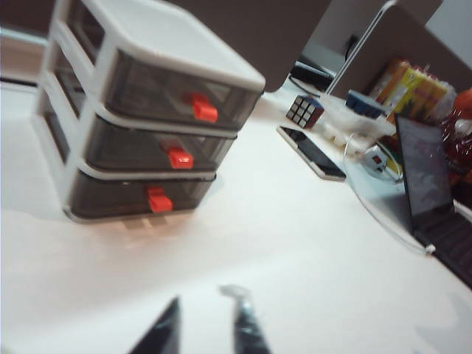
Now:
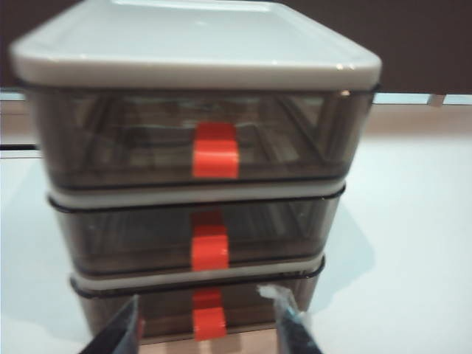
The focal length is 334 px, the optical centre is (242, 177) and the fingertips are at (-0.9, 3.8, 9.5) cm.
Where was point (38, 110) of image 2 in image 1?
[113, 67]
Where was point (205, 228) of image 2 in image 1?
[174, 148]
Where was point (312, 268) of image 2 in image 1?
[212, 177]
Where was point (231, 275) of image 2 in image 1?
[176, 177]
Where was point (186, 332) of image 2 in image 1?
[135, 213]
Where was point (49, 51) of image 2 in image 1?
[135, 39]
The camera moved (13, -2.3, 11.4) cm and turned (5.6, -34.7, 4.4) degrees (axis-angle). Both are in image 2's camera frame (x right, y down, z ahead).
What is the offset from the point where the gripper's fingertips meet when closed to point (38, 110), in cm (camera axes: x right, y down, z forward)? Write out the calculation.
Same point in image 1: (113, 67)
Lens distortion: small
With the camera's turn undone = (113, 67) rotated by (-5.6, 34.7, -4.4) degrees = (317, 109)
Disparity in x = 317 - 38 = 279 px
Pixels from centre = 317 - 242 = 75 px
Depth = (focal length × move right - pixels from centre × move ahead) / disparity = (334 × 13 - 75 × 11.4) / 279 = (4342 - 855) / 279 = 3487 / 279 = 12.5 cm
Right of the camera = (x - centre x) × depth / focal length = (38 - 242) × 12.5 / 334 = -7.6 cm
Down from the camera = (y - centre y) × depth / focal length = (110 - 177) × 12.5 / 334 = -2.5 cm
From the fingertips = (right, down, depth) - fingertips = (-7.6, -2.5, 12.5) - (-0.9, 3.8, 9.5) = (-6.7, -6.3, 3.0) cm
Would closing now pinch that exact spot? no
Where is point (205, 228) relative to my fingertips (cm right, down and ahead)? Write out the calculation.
Same point in image 1: (174, 148)
Lens distortion: small
With the camera's turn undone = (174, 148) rotated by (-5.6, 34.7, -4.4) degrees = (384, 178)
Disparity in x = 384 - 205 = 179 px
Pixels from centre = 384 - 242 = 142 px
Depth = (focal length × move right - pixels from centre × move ahead) / disparity = (334 × 13 - 142 × 11.4) / 179 = (4342 - 1618.8) / 179 = 2723.2 / 179 = 15.2 cm
Right of the camera = (x - centre x) × depth / focal length = (205 - 242) × 15.2 / 334 = -1.7 cm
Down from the camera = (y - centre y) × depth / focal length = (228 - 177) × 15.2 / 334 = 2.3 cm
From the fingertips = (right, down, depth) - fingertips = (-1.7, 2.3, 15.2) - (-0.9, 3.8, 9.5) = (-0.8, -1.5, 5.7) cm
Would closing now pinch that exact spot? no
